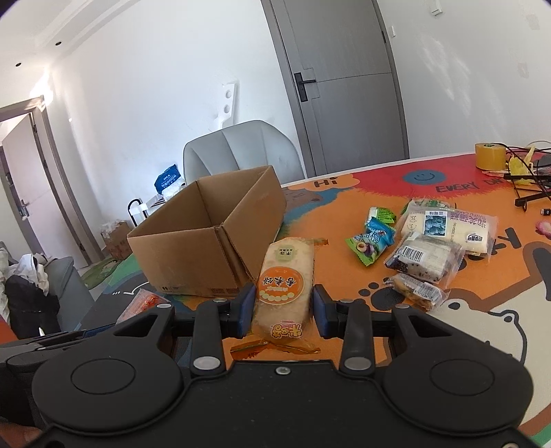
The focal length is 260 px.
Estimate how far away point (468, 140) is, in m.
0.952
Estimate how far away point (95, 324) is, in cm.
29.8
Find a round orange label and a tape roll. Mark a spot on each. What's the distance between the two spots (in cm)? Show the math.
Round orange label: pixel (280, 285), depth ≈ 13.6 cm
Tape roll: pixel (490, 156), depth ≈ 39.6 cm
Offset across the image ≈ 47.6 cm
Depth offset = 39.6 − 13.6 = 26.0 cm
Total distance = √(offset across the image² + depth offset²) = √(47.6² + 26.0²) = 54.2 cm
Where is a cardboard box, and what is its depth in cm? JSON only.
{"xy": [205, 243], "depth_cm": 24.7}
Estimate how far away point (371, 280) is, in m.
0.265
